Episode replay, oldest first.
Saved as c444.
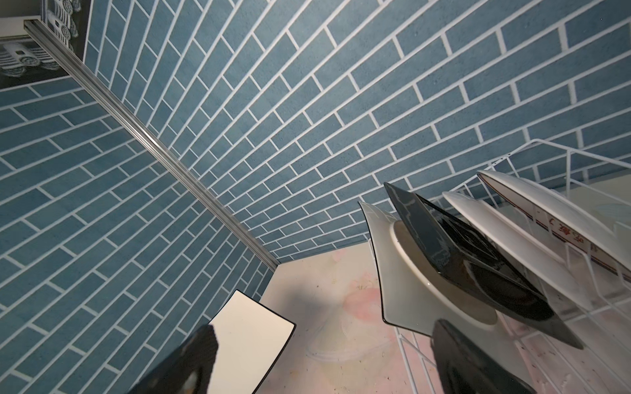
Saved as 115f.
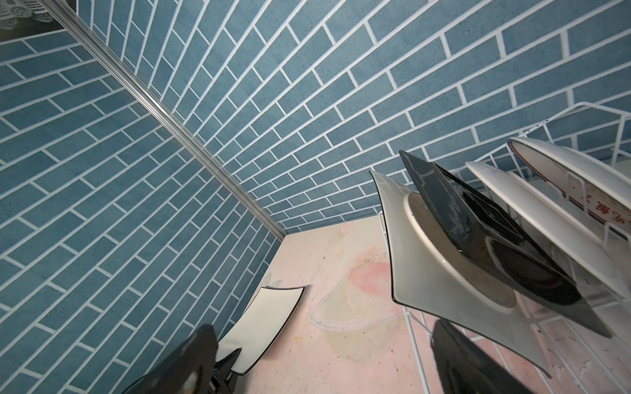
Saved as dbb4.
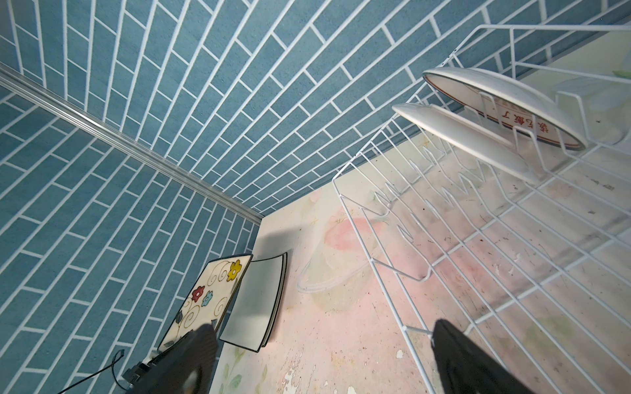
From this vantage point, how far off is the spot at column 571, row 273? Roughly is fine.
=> roughly 240 millimetres
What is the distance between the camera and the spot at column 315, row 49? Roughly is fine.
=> roughly 424 millimetres
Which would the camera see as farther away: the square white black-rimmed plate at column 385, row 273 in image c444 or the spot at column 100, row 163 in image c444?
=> the spot at column 100, row 163 in image c444
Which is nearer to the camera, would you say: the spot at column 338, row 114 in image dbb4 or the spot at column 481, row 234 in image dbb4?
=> the spot at column 481, row 234 in image dbb4
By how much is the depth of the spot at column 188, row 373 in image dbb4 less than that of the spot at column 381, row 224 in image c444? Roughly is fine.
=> 230 millimetres
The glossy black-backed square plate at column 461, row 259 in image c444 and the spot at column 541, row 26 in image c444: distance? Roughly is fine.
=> roughly 353 millimetres
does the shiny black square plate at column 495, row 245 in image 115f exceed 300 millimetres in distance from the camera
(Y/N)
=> N
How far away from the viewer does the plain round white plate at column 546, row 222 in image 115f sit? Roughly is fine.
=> roughly 210 millimetres
